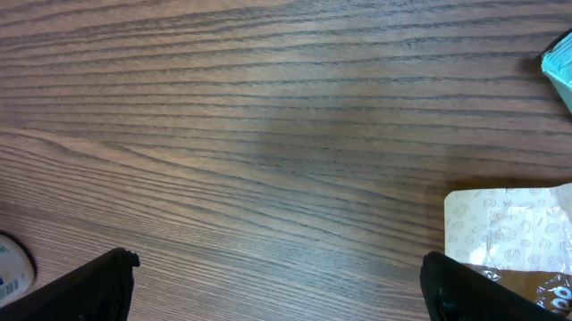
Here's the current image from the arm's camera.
Find the left/right offset of the pale green printed packet relative to the tips of the gripper. Measure in m. Leave out the unit. Count right as positive.

0.125

At what distance from the camera does the pale green printed packet appear, in m? Leave out the unit.

0.132

how far is the pale green printed packet off the gripper line vertically in the hand cam
Measure in m. Leave out the unit. Positive means up.

0.059

